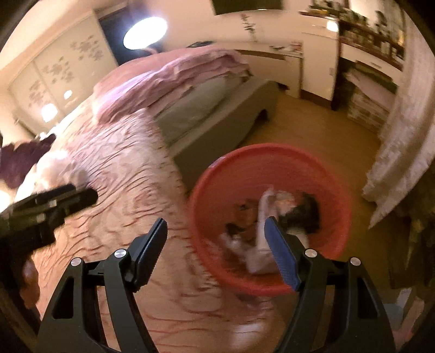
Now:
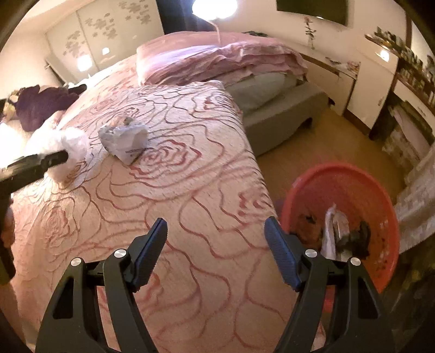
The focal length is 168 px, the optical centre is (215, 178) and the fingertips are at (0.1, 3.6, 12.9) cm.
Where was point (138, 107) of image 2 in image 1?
[85, 151]
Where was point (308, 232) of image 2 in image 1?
[242, 220]
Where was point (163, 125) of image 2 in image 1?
[98, 162]
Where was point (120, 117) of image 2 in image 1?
[71, 163]
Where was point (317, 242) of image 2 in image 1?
[251, 226]
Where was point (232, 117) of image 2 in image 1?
[143, 139]
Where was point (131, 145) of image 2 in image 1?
[78, 182]
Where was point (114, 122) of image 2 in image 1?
[67, 167]
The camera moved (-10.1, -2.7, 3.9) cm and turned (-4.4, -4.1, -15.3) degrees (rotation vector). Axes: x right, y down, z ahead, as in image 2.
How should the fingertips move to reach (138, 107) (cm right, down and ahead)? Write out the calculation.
Match in image 1: (85, 151)
Lens distortion: too large to triangulate
Depth ≈ 25.8 cm
Right of the camera ≈ -13.9 cm
Down from the camera ≈ -12.8 cm
Offset = (right, down, depth) − fingertips = (-13.9, -12.8, 25.8) − (0.1, 3.6, 12.9) = (-14.0, -16.4, 12.9) cm
If I closed now, would that point be between the fingertips? no
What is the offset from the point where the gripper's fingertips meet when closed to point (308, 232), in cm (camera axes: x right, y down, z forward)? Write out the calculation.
Match in image 1: (242, 220)
Lens distortion: too large to triangulate
Depth ≈ 22.5 cm
Right of the camera ≈ 14.5 cm
Down from the camera ≈ 8.5 cm
Offset = (right, down, depth) − fingertips = (14.5, 8.5, 22.5) − (0.1, 3.6, 12.9) = (14.4, 4.9, 9.6) cm
If I closed now, would that point be between the fingertips? no
